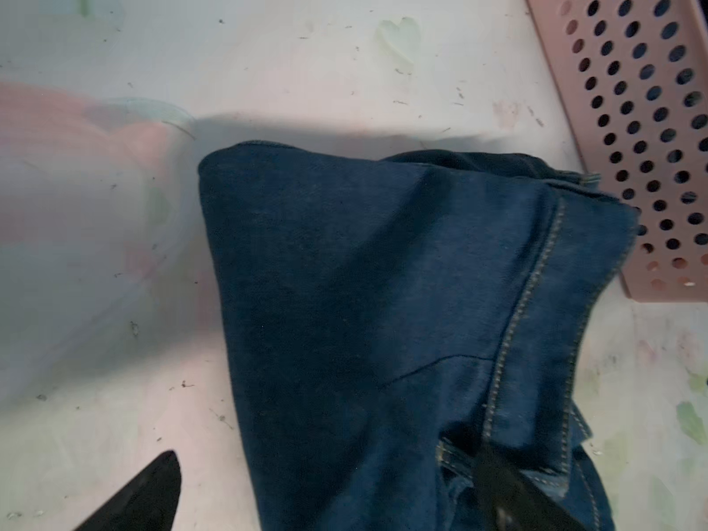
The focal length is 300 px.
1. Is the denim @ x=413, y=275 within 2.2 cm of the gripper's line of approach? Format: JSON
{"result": false}
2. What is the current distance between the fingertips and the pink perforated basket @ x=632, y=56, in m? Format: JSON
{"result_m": 0.319}
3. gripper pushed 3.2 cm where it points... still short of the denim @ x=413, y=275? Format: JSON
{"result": true}
